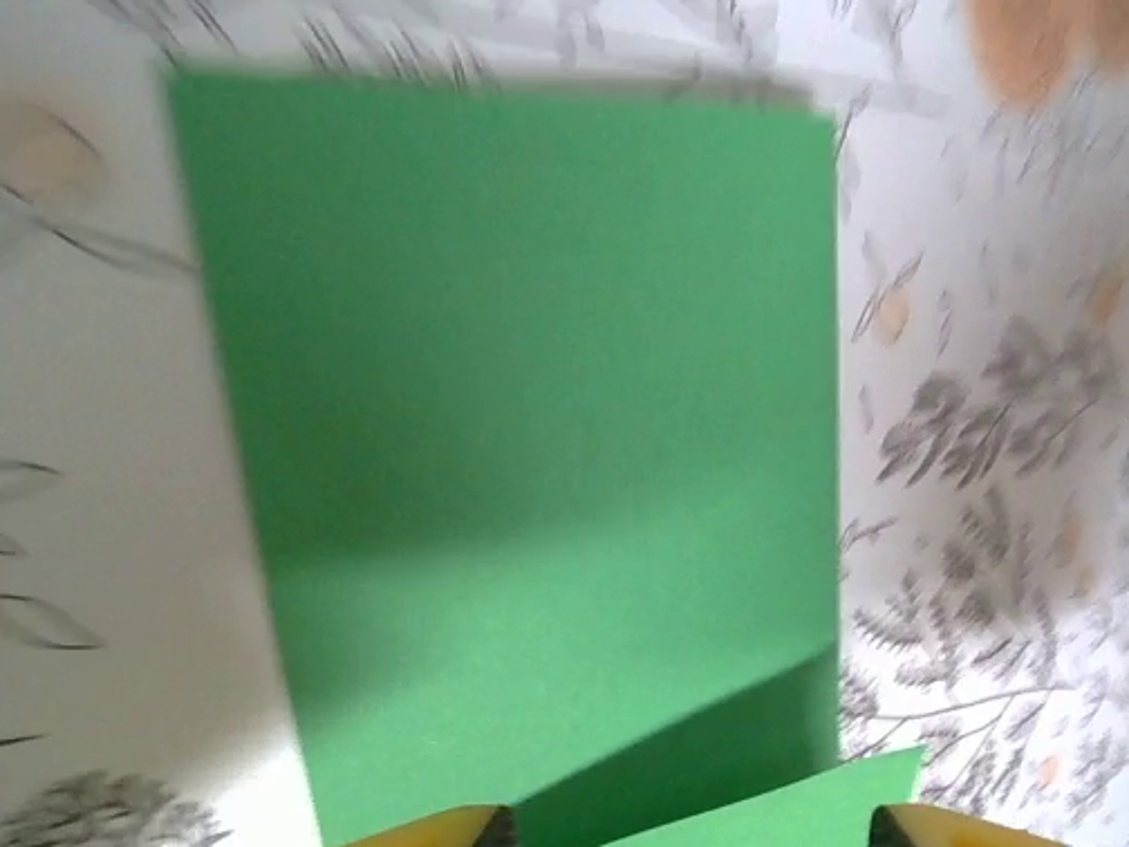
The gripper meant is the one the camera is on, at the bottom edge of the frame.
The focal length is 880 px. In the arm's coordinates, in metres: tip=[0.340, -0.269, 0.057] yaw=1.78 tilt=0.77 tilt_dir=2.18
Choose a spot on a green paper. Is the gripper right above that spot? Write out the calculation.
Green paper: pixel (527, 323)
Where the gripper would land: (499, 732)
Gap right in the image ~ 0.007 m
Gap up in the image ~ 0.057 m
Image right, in the arm's axes = (cos(yaw), sin(yaw)) = (cos(1.78), sin(1.78)) = (-0.208, 0.978)
Image up, in the arm's axes = (-sin(yaw), cos(yaw)) = (-0.978, -0.208)
Move = gap right * image right + gap up * image up = 0.007 * (-0.208, 0.978) + 0.057 * (-0.978, -0.208) = (-0.057, -0.005) m
Target = tip + move = (0.340, -0.269) + (-0.057, -0.005) = (0.283, -0.274) m
Distance to move = sqrt((-0.057)**2 + (-0.005)**2) = 0.057 m
Lined up (within 0.02 m)? 0.057 >= 0.02, so no
